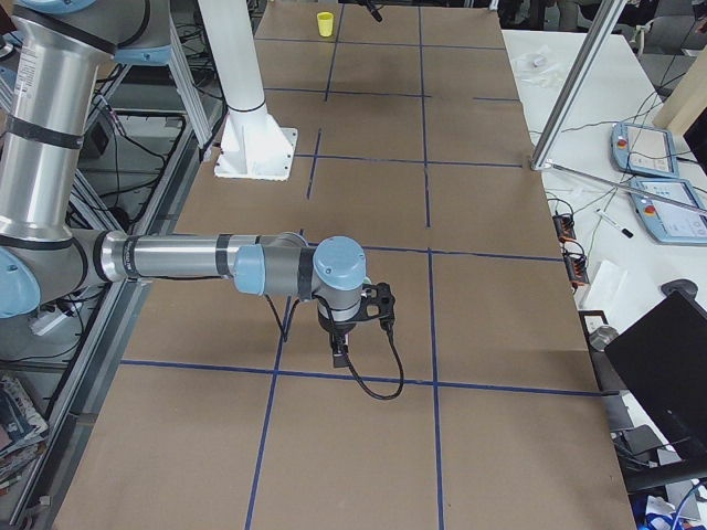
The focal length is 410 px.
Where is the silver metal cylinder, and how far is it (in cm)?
(599, 339), 108.2 cm
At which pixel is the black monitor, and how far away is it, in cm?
(663, 354), 82.1 cm
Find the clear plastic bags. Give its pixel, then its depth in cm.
(537, 70), 195.4 cm
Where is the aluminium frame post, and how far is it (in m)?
(605, 19), 1.016 m
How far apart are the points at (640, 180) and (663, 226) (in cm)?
23.5
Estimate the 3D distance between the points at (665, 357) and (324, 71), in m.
1.61
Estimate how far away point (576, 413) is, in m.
0.97
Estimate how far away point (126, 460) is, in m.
0.91
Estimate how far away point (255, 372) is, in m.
1.03
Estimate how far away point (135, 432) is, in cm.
94.3
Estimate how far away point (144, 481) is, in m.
0.89
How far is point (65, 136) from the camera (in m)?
0.57
